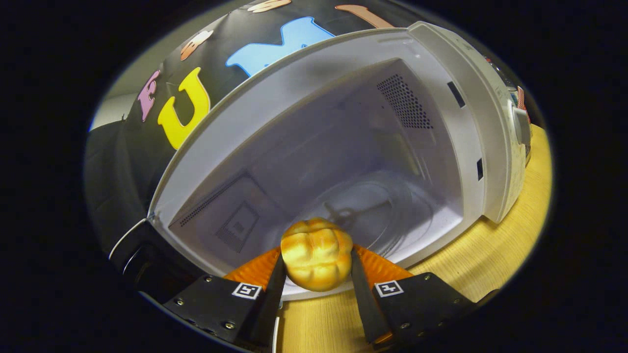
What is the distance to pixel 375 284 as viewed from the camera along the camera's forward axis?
65 millimetres

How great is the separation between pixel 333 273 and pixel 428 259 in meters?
0.112

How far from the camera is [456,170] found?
100 mm

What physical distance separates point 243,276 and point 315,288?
5.3 centimetres

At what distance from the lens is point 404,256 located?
0.127 meters

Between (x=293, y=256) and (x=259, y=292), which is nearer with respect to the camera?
(x=259, y=292)

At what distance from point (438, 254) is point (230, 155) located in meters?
0.219

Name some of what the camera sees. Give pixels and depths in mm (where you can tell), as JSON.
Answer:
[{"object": "control panel", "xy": [520, 132]}, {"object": "bread roll", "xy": [316, 253], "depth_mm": 106}, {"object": "open door", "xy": [137, 255]}, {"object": "glass turntable", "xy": [387, 211]}, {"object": "open microwave", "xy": [442, 59]}, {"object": "vent grille", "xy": [405, 103]}]

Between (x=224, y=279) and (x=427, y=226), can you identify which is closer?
(x=224, y=279)

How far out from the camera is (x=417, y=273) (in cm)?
11.7

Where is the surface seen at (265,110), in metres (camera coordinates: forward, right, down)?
(0.083, -0.031, -0.049)

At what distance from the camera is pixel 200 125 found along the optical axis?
80 millimetres

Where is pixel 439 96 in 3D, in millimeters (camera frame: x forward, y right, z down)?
(68, 81, -66)

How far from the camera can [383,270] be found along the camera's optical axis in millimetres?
85

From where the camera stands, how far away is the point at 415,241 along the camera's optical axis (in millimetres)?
134

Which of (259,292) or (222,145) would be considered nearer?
(259,292)

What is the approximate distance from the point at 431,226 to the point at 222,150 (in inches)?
8.10

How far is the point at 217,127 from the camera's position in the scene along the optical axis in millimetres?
84
